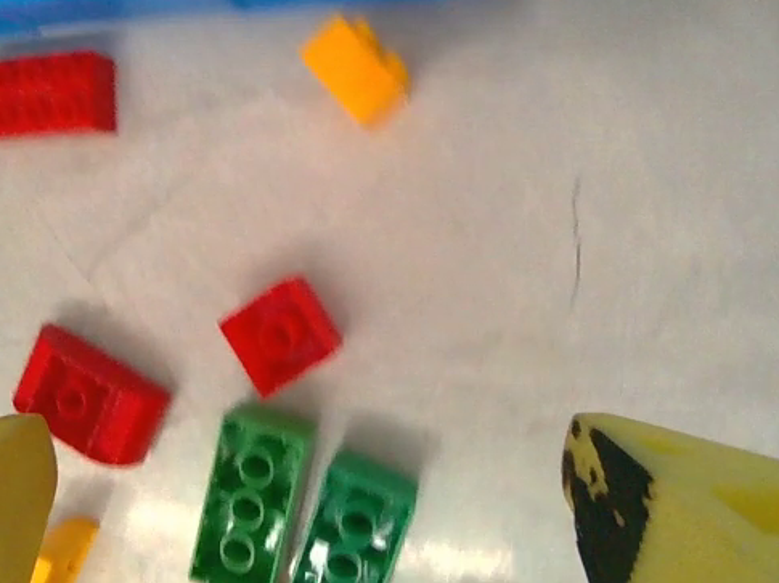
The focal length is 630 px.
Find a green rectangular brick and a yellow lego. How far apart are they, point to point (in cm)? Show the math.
Green rectangular brick: at (367, 503), depth: about 21.4 cm
Yellow lego: at (367, 77), depth: about 20.5 cm
Gap in the image plane: about 14.3 cm
Depth gap = 21.4 - 20.5 = 0.9 cm
Straight-line distance = sqrt(gap in the image plane^2 + depth gap^2) = sqrt(14.3^2 + 0.9^2) = 14.3 cm
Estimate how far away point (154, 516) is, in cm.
25.8
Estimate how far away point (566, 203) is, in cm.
21.8
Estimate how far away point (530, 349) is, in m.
0.220
